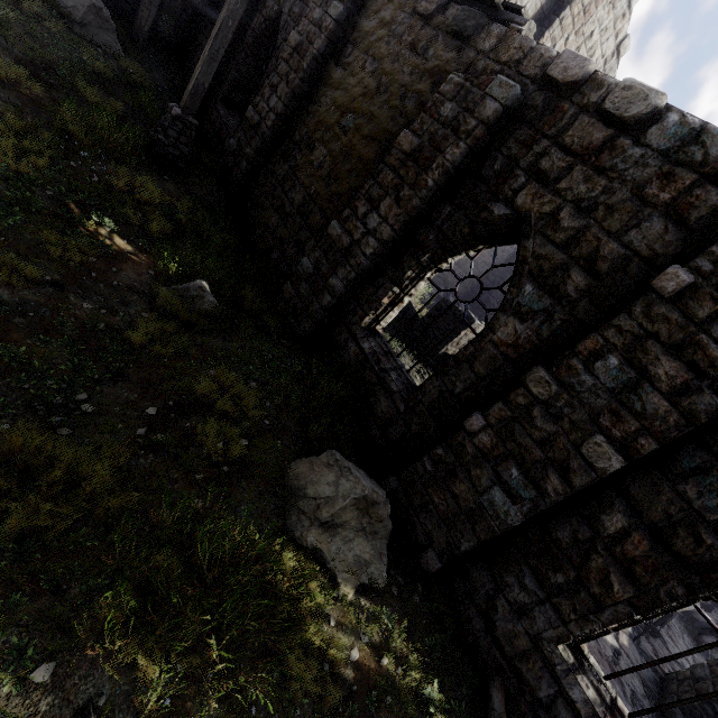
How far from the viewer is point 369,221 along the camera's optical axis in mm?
6531

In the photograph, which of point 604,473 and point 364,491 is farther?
point 364,491

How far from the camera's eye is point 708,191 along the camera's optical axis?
3.92 m

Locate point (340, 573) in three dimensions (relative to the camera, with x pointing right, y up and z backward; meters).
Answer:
(-0.21, -2.49, -4.16)

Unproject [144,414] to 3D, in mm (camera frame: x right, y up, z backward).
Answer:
(-2541, -657, -4246)

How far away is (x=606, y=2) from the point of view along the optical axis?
33.6 ft

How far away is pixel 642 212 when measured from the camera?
4.27 m

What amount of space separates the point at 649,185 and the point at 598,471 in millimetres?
3407

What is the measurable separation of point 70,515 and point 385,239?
554 centimetres

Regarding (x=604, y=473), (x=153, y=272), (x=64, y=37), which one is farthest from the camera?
(x=64, y=37)

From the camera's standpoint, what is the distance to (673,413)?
11.9ft

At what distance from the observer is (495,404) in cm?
474

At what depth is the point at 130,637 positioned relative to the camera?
8.28ft

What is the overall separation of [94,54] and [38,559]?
12.4 meters

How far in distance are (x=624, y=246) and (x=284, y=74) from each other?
881 centimetres

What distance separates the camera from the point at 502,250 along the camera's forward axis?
18438 mm

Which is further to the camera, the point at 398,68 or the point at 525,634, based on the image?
the point at 398,68

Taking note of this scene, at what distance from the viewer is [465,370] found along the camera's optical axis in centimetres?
537

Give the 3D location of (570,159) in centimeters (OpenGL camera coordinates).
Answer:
(285, 268, -484)

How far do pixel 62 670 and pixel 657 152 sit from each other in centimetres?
744

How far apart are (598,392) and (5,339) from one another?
6.85 m

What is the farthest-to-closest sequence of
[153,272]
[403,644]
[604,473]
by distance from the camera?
1. [153,272]
2. [403,644]
3. [604,473]

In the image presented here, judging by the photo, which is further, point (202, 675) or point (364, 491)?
point (364, 491)
